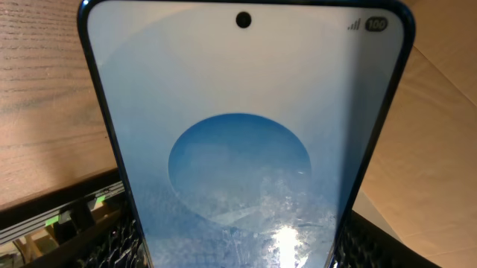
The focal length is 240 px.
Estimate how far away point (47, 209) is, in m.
0.31
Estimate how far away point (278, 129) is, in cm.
6.9
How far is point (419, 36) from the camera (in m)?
0.66
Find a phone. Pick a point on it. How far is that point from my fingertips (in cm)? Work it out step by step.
Where the fingertips would meet: at (237, 219), depth ≈ 9.5 cm
Phone: at (246, 85), depth ≈ 6.5 cm
Ahead = object depth - fingertip depth = 6.5 - 9.5 = -3.0 cm
Right of the fingertips ≈ 0.3 cm
Down from the fingertips ≈ -4.7 cm
Total distance = √(ahead² + right² + down²) = √((-3.0)² + 0.3² + (-4.7)²) = 5.6 cm
